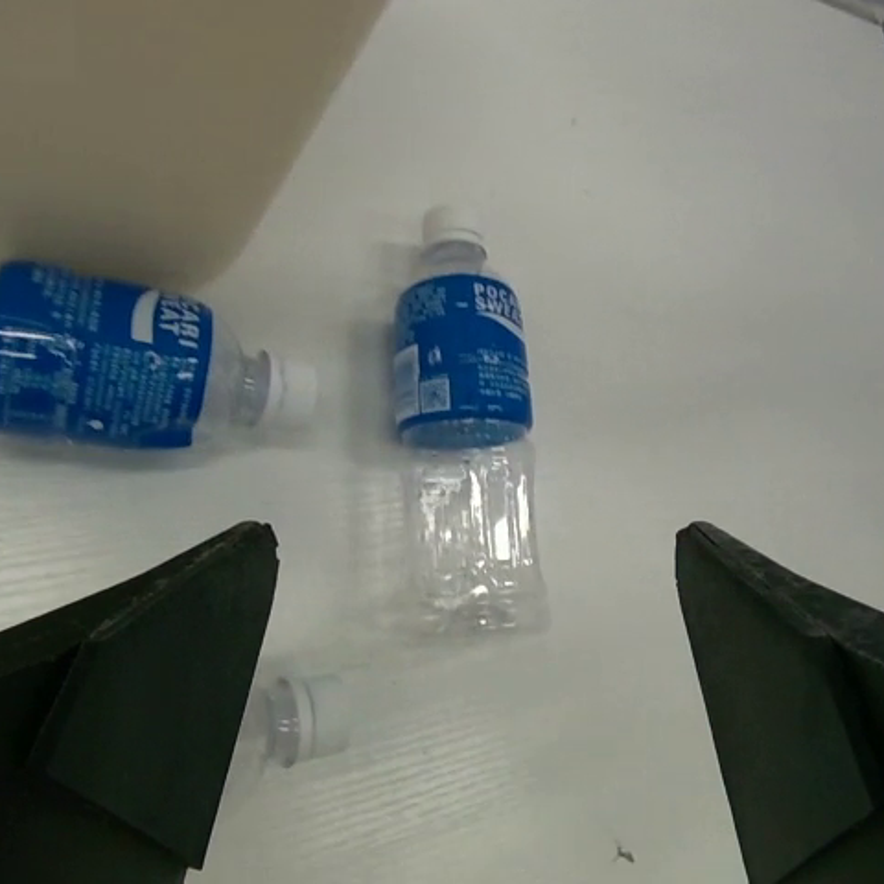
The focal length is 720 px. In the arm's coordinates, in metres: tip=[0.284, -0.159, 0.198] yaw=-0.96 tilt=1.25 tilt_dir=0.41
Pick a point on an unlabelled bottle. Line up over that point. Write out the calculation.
Unlabelled bottle: at (293, 715)
Going straight down, the gripper lands at: (269, 608)
Error right in the image: about 0.004 m
Error up in the image: about -0.042 m
Image right, in the arm's axes = (cos(yaw), sin(yaw)) = (cos(-0.96), sin(-0.96)) = (0.574, -0.819)
Image up, in the arm's axes = (-sin(yaw), cos(yaw)) = (0.819, 0.574)
Move = error right * image right + error up * image up = 0.004 * (0.574, -0.819) + (-0.042) * (0.819, 0.574) = (-0.032, -0.027) m
Target = tip + move = (0.284, -0.159) + (-0.032, -0.027) = (0.252, -0.186) m
Distance to move = sqrt((-0.032)^2 + (-0.027)^2) = 0.042 m
Lined up before the move (within 0.02 m)? 0.042 >= 0.02, so no
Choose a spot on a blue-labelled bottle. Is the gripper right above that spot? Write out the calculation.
Blue-labelled bottle: at (85, 354)
Going straight down, the gripper lands at: (269, 608)
Error right in the image: about -0.080 m
Error up in the image: about 0.073 m
Image right, in the arm's axes = (cos(yaw), sin(yaw)) = (cos(-0.96), sin(-0.96)) = (0.574, -0.819)
Image up, in the arm's axes = (-sin(yaw), cos(yaw)) = (0.819, 0.574)
Move = error right * image right + error up * image up = -0.080 * (0.574, -0.819) + 0.073 * (0.819, 0.574) = (0.014, 0.107) m
Target = tip + move = (0.284, -0.159) + (0.014, 0.107) = (0.298, -0.052) m
Distance to move = sqrt(0.014^2 + 0.107^2) = 0.108 m
Lined up (within 0.02 m)? 0.108 >= 0.02, so no
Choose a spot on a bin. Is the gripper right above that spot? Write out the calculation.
Bin: at (113, 111)
Going straight down, the gripper lands at: (269, 608)
Error right in the image: about -0.081 m
Error up in the image: about 0.115 m
Image right, in the arm's axes = (cos(yaw), sin(yaw)) = (cos(-0.96), sin(-0.96)) = (0.574, -0.819)
Image up, in the arm's axes = (-sin(yaw), cos(yaw)) = (0.819, 0.574)
Move = error right * image right + error up * image up = -0.081 * (0.574, -0.819) + 0.115 * (0.819, 0.574) = (0.048, 0.132) m
Target = tip + move = (0.284, -0.159) + (0.048, 0.132) = (0.332, -0.027) m
Distance to move = sqrt(0.048^2 + 0.132^2) = 0.140 m
Lined up (within 0.02 m)? 0.140 >= 0.02, so no
